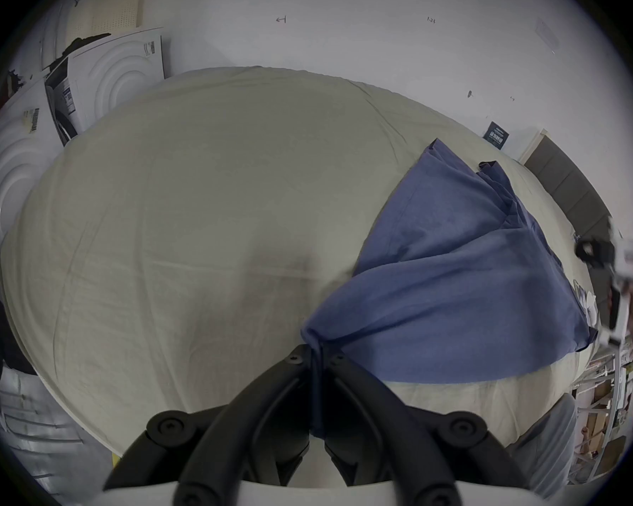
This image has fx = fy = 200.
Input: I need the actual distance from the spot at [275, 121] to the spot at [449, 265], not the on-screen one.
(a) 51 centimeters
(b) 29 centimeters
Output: b
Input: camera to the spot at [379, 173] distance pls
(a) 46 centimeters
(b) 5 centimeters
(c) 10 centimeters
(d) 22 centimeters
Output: d
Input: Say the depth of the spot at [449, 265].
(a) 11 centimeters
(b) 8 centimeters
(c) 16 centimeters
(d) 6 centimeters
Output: c
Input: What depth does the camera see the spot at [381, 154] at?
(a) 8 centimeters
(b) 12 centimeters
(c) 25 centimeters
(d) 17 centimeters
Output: c
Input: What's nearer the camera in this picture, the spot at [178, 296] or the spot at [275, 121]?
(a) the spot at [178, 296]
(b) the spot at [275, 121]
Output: a
